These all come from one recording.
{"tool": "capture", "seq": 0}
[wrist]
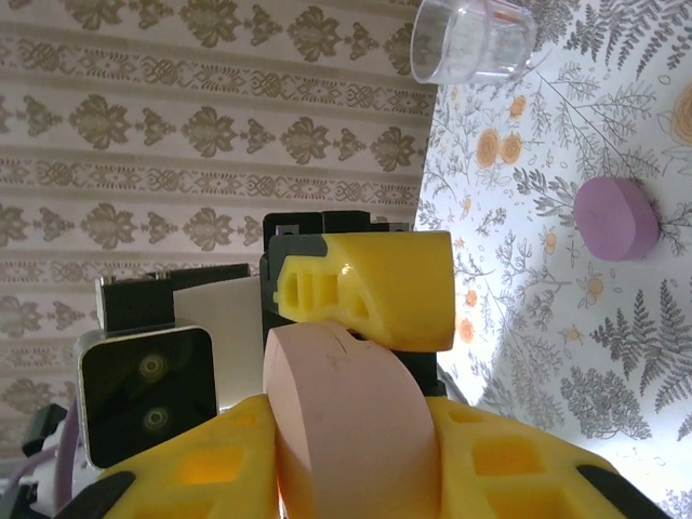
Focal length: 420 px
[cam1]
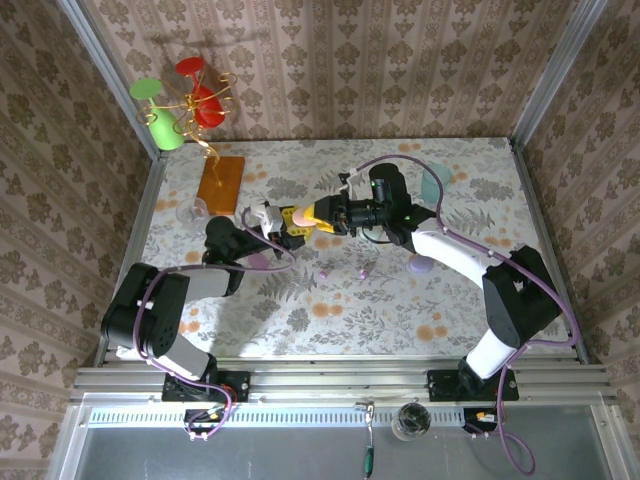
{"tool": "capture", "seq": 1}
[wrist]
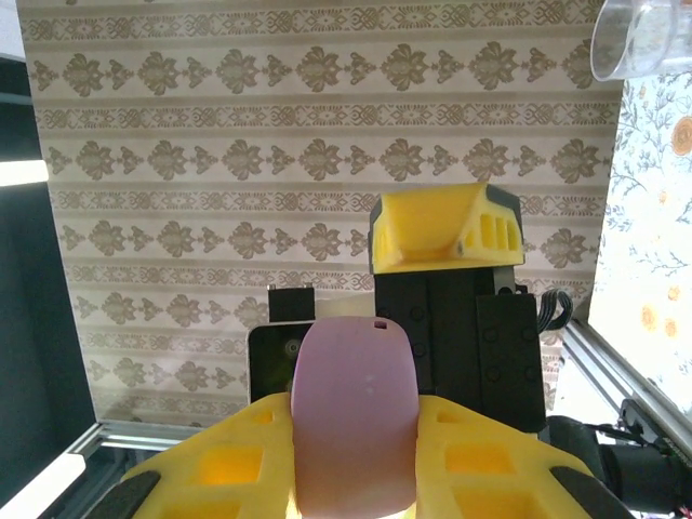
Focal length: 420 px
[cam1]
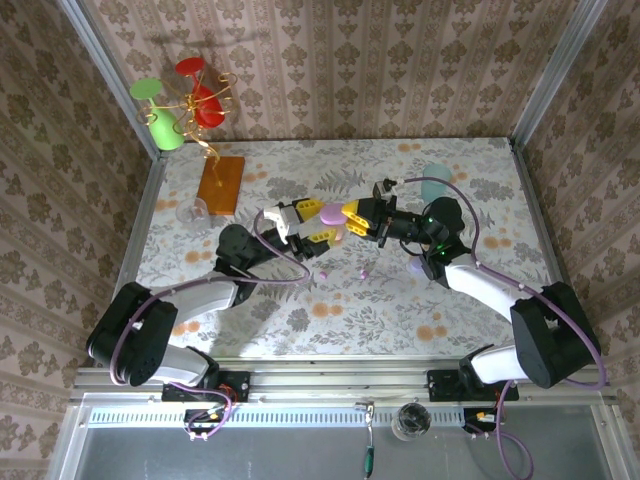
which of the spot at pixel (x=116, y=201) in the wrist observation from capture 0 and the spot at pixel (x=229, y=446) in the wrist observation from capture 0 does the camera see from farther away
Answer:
The spot at pixel (x=116, y=201) in the wrist observation from capture 0
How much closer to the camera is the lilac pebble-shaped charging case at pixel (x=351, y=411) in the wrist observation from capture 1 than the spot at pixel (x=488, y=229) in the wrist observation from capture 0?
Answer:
0.361 m
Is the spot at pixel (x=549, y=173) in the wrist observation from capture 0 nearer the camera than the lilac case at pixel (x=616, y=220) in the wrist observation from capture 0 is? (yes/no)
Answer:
No
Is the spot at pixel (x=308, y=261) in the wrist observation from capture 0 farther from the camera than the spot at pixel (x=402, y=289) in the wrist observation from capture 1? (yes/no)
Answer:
No
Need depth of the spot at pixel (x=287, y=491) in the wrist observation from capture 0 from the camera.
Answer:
0.074 m
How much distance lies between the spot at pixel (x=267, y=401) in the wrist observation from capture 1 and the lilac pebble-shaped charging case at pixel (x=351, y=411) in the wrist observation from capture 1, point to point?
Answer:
0.018 m
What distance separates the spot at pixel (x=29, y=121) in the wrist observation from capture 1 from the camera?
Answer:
2.542 m
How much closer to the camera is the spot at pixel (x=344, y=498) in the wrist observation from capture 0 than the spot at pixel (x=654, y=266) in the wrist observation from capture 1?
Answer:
0.407 m
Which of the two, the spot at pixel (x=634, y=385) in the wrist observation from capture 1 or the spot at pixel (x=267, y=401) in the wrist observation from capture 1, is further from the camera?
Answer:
The spot at pixel (x=634, y=385) in the wrist observation from capture 1
